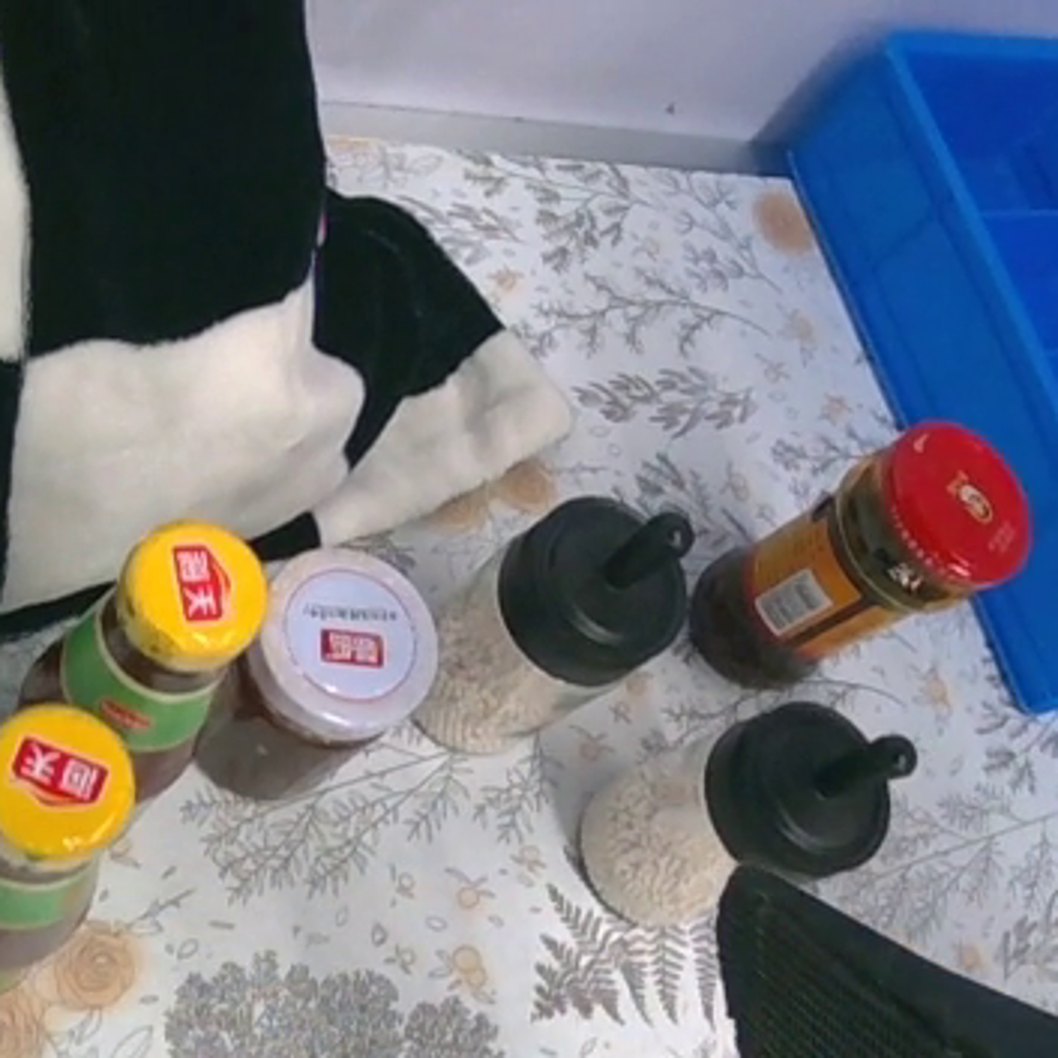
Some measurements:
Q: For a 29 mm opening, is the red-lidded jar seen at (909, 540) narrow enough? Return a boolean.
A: false
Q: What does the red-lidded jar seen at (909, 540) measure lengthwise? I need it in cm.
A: I'd guess 14.2 cm.
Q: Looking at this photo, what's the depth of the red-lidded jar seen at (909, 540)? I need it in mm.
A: That's 462 mm.
